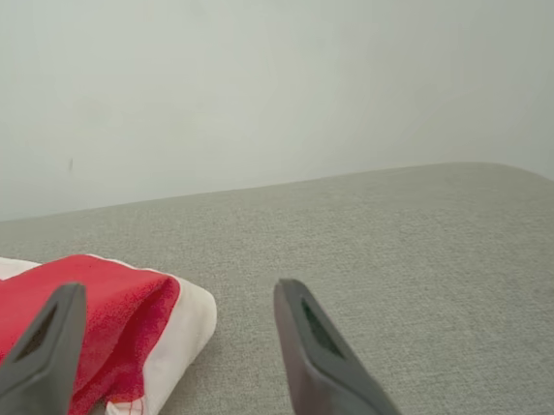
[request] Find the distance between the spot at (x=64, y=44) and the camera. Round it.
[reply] 53 cm
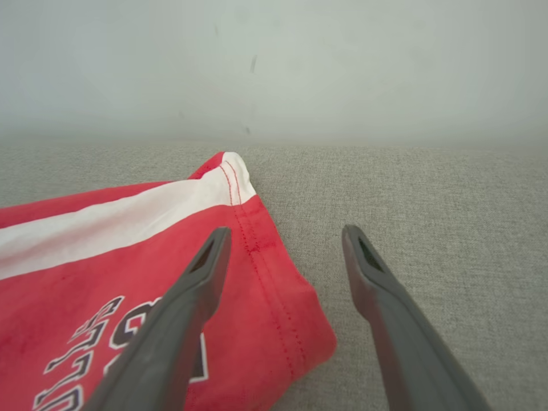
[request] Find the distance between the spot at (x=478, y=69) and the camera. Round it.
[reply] 26 cm
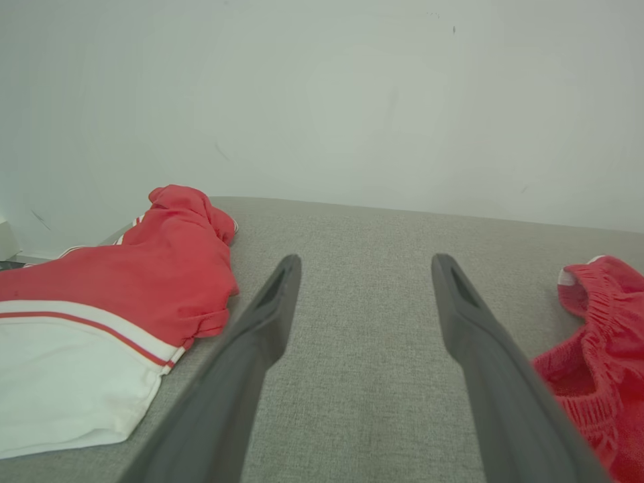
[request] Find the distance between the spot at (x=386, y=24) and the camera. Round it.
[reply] 50 cm
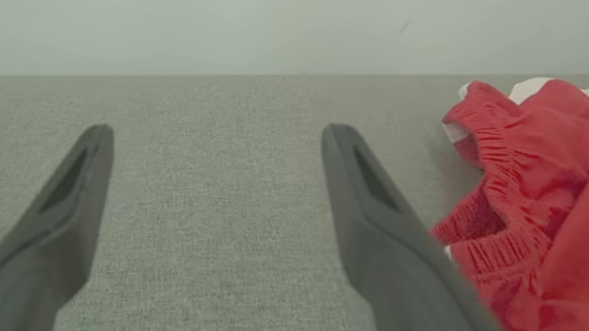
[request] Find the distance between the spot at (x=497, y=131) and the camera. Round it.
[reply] 30 cm
